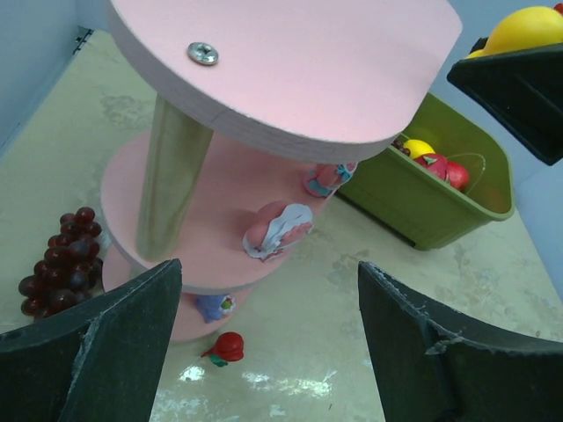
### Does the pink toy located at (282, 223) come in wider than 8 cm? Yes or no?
No

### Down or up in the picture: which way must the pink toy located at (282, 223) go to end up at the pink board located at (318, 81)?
up

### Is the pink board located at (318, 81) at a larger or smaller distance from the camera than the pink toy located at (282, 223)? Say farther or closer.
closer

